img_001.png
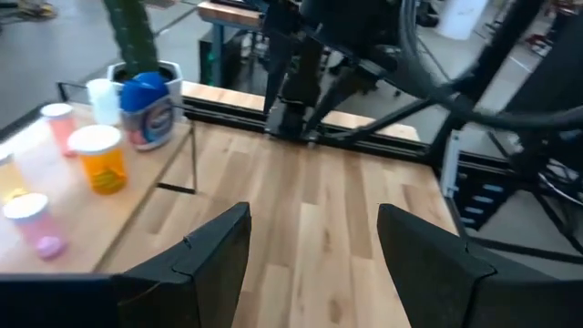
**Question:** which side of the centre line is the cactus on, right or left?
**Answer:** Left

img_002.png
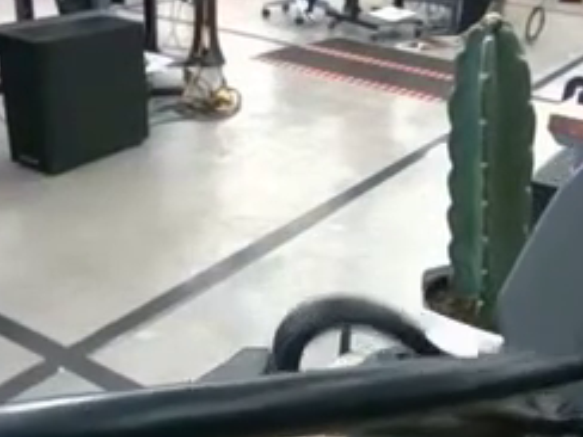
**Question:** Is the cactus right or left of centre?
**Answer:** Right

